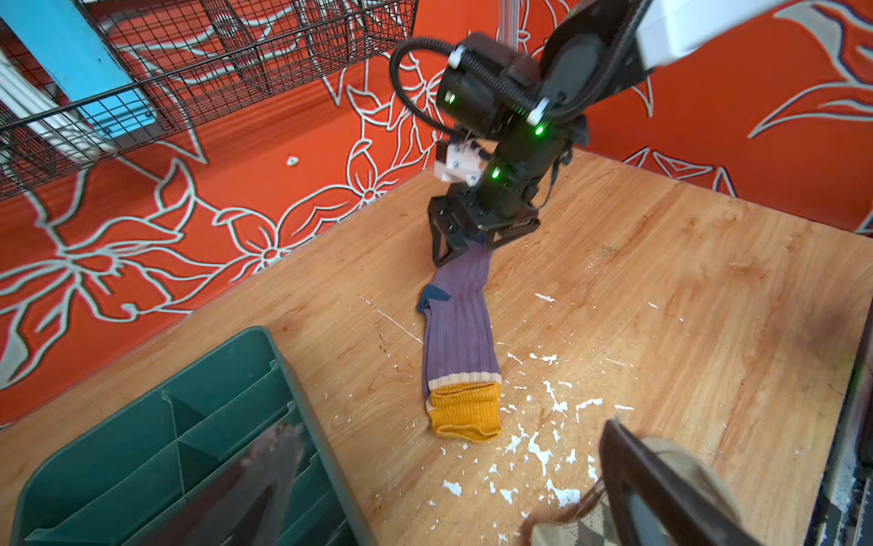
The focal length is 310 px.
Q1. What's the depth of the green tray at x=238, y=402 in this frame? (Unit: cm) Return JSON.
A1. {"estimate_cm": 33.9}

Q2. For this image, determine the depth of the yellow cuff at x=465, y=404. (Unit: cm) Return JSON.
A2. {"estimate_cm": 35.6}

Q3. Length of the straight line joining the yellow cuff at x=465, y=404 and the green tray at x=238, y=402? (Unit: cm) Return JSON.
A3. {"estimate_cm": 25.5}

